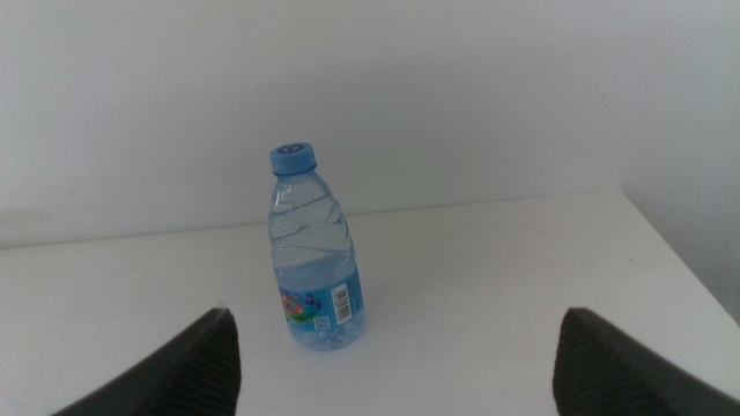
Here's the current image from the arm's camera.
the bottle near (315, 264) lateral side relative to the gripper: left
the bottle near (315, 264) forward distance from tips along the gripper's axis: 24.8 centimeters
